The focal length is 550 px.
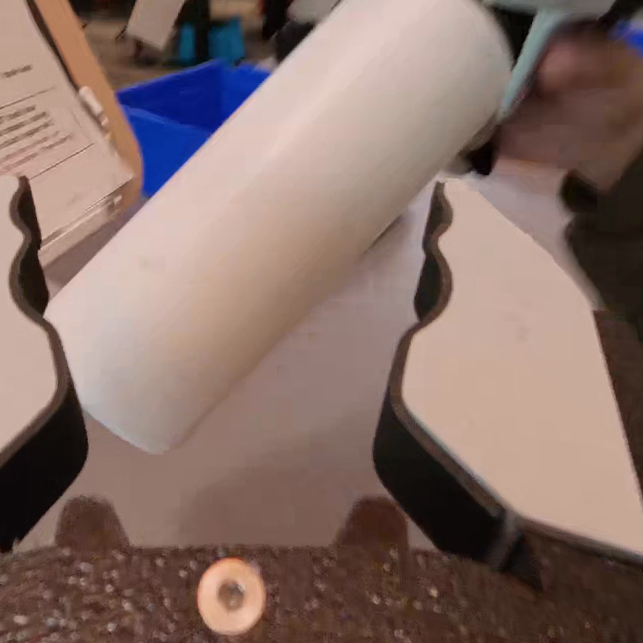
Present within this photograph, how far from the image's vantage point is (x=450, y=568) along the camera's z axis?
5.9 centimetres

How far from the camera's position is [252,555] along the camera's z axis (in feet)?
0.187

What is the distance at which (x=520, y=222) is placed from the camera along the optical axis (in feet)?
1.927

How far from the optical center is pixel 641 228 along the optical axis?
0.315 meters

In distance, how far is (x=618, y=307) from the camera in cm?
35.3

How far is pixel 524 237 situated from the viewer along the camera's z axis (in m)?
0.107
